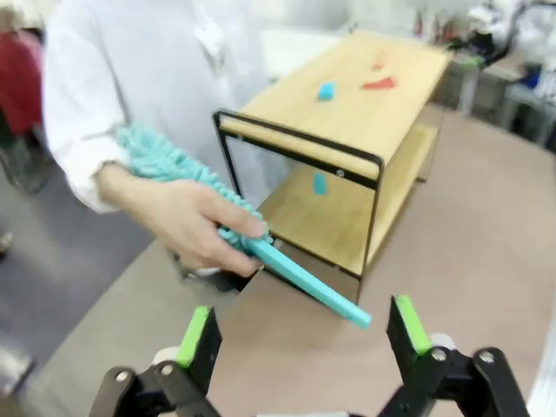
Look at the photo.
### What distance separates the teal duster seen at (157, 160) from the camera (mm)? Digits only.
366

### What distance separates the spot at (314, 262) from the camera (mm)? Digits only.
621

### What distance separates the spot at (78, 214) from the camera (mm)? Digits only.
2070

